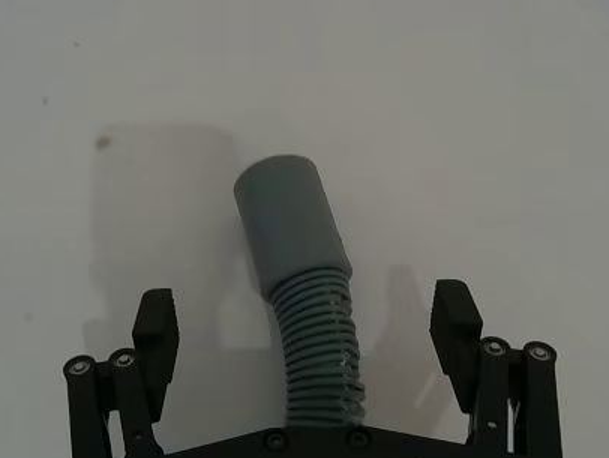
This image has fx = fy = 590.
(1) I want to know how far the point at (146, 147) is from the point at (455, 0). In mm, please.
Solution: 134
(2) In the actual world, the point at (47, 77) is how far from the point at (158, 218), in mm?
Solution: 67
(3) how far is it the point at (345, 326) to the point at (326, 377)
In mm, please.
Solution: 13
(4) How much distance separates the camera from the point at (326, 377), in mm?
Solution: 139
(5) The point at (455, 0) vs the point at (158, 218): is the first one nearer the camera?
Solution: nope
